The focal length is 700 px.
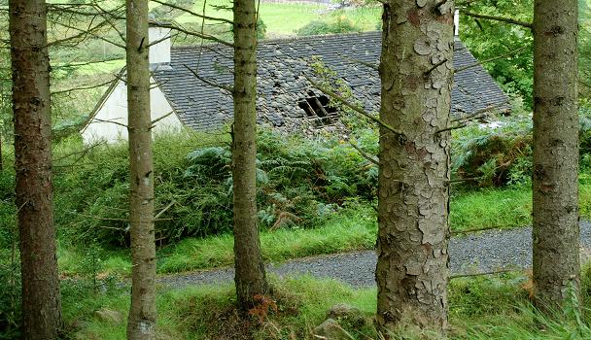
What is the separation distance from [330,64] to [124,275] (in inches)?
534

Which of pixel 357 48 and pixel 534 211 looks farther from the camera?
pixel 357 48

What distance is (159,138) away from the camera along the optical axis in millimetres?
17172

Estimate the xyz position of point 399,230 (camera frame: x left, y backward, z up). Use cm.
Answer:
(-64, -429, -37)

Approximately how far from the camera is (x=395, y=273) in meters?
4.37

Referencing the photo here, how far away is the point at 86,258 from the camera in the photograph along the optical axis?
9328 mm

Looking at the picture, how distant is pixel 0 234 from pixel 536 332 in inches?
252

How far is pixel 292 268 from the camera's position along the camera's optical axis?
11.4 m

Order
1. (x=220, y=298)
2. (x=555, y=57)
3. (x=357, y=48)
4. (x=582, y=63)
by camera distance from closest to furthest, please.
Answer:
(x=555, y=57)
(x=220, y=298)
(x=582, y=63)
(x=357, y=48)

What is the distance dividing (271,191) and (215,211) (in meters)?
1.36

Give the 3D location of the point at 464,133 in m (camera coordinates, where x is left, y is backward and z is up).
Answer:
(-4.28, -17.70, 0.92)

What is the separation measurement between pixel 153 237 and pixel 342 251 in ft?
23.0

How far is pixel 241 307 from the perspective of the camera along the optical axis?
7.74m

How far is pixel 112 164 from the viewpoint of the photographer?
1658 cm

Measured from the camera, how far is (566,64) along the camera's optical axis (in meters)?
5.41

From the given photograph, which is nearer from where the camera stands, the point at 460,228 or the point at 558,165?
the point at 558,165

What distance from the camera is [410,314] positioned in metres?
4.39

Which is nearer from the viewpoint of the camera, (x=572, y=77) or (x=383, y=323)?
(x=383, y=323)

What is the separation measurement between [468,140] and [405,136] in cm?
1256

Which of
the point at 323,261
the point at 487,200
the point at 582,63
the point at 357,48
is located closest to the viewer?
the point at 323,261

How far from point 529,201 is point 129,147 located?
9823mm

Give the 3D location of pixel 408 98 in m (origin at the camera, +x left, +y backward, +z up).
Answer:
(-0.67, -4.14, 0.42)

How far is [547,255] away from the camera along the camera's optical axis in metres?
5.67
